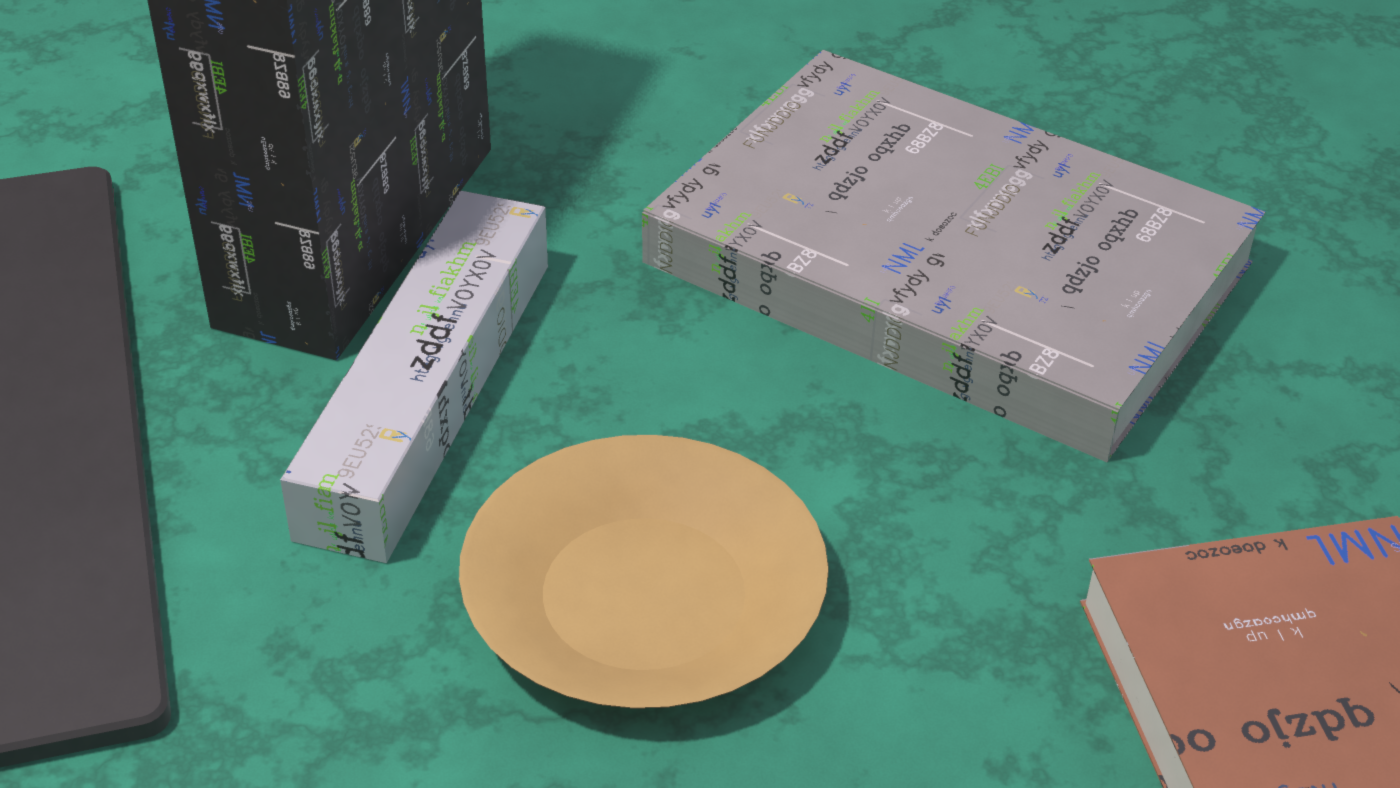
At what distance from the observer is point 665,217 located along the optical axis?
926 mm

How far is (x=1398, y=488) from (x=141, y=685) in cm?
51.1

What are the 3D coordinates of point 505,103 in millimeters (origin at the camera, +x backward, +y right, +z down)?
(-1043, -100, -149)

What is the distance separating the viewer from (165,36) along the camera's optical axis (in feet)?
2.635

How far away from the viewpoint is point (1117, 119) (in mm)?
1042

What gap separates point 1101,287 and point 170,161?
0.456m

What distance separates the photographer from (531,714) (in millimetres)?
753

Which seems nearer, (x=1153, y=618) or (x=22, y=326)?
(x=1153, y=618)

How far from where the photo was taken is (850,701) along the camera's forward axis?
2.492ft

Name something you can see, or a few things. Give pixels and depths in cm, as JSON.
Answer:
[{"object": "box", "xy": [415, 379], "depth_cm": 83.3}]

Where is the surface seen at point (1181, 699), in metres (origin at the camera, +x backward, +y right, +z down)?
(-0.731, 0.173, 0.110)

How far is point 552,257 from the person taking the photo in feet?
3.120

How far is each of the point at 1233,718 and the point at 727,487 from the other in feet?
0.714

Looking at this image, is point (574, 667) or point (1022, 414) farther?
point (1022, 414)

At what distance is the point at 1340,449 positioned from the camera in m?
0.865

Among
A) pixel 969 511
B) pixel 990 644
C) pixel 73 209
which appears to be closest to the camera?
pixel 990 644

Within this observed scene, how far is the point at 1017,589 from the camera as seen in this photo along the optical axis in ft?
2.633

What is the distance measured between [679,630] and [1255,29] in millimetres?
536
